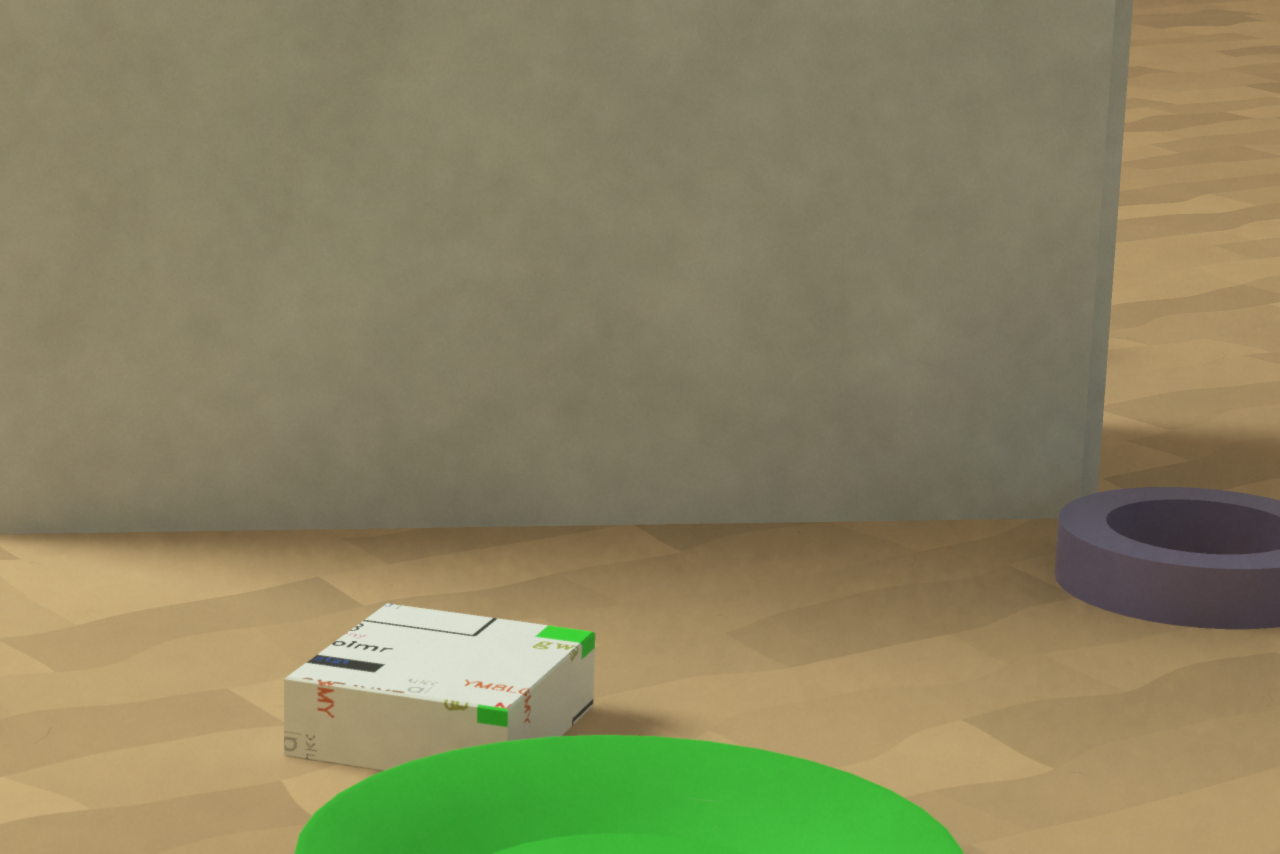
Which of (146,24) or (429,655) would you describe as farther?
(146,24)

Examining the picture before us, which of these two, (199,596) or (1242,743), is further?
(199,596)

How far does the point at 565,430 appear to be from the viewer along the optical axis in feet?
4.181

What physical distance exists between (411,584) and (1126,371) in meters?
0.516

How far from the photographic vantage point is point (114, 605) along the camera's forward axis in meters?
1.165

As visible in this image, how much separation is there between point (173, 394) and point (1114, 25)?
411 mm

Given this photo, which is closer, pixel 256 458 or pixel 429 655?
pixel 429 655

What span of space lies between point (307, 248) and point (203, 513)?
4.62 inches

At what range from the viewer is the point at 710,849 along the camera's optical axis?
0.944 meters

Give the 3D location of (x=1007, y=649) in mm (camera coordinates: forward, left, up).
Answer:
(1149, -136, -82)

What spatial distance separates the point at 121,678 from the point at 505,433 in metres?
0.239

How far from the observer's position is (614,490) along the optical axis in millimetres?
1284

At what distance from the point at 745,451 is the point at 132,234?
26.7 centimetres

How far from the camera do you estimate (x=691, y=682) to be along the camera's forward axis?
110.2 cm

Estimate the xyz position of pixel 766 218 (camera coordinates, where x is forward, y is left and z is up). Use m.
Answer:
(1.265, -0.052, 0.085)

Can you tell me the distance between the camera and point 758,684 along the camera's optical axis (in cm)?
110.2

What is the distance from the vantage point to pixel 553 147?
1.243 m

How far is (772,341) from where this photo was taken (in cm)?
127.8

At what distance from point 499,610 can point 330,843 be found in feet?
0.913

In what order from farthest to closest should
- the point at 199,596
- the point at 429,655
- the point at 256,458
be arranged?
the point at 256,458
the point at 199,596
the point at 429,655

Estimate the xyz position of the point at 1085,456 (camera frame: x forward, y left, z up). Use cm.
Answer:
(131.7, -18.9, -1.3)

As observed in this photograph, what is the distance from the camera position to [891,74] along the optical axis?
125.7 centimetres

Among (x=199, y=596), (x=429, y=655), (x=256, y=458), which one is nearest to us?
(x=429, y=655)
